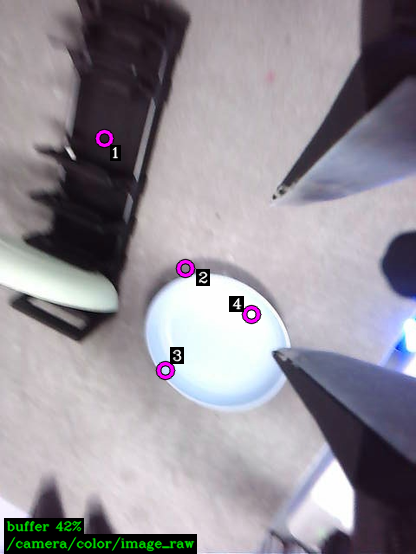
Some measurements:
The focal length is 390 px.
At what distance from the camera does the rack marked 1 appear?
About 48.5cm

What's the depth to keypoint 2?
About 51.8cm

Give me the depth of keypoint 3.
About 55.3cm

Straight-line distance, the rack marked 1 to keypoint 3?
About 32.0cm

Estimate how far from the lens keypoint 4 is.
About 50.8cm

